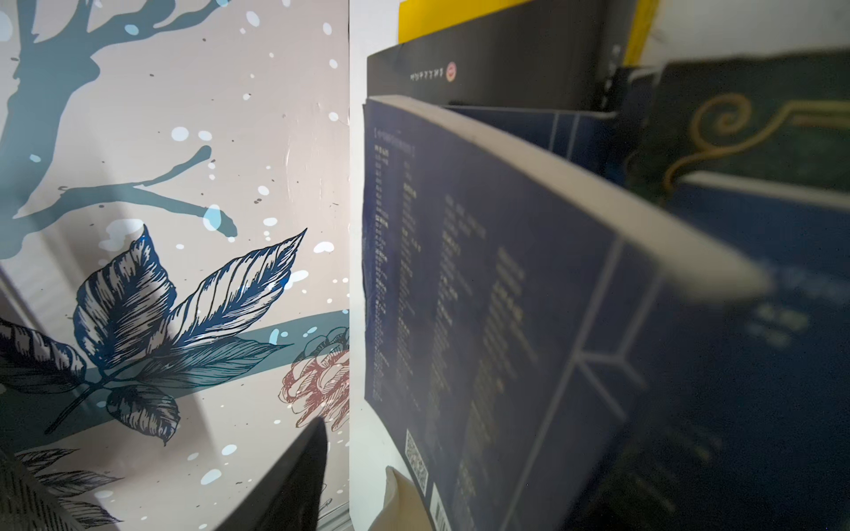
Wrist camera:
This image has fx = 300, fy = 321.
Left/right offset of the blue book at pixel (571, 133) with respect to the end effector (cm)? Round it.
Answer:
right by 4
